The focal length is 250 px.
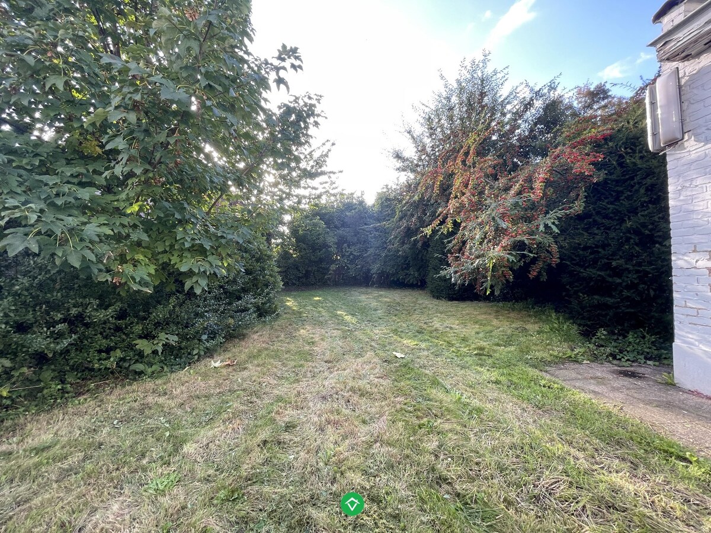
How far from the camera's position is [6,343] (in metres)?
2.04

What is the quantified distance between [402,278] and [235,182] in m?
9.55

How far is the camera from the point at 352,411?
2207 millimetres

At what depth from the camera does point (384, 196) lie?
11055 millimetres

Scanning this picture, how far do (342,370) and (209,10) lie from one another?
138 inches

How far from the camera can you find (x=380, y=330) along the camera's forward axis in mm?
4879

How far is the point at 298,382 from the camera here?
276 centimetres

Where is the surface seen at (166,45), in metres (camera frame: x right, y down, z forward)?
(-1.40, -1.63, 1.85)

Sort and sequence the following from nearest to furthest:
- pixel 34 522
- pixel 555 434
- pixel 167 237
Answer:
pixel 34 522 → pixel 555 434 → pixel 167 237

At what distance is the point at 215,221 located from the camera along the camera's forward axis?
2832 millimetres

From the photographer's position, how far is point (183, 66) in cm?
191

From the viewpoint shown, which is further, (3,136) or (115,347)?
(115,347)

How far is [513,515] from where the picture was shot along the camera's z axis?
126cm

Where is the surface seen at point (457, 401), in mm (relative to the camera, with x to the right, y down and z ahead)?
(947, 1249, 2326)

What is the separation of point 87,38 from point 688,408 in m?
6.13

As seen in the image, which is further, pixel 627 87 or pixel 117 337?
pixel 627 87

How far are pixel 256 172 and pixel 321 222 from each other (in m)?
8.03

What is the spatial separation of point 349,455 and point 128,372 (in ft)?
8.74

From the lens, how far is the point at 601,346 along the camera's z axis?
3.57 meters

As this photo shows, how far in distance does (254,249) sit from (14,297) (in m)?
2.64

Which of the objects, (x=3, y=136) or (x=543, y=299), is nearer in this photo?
(x=3, y=136)

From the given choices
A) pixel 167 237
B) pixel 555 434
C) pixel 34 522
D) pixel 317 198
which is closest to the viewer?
pixel 34 522

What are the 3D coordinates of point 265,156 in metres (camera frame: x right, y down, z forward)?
(-1.11, -1.35, 3.08)
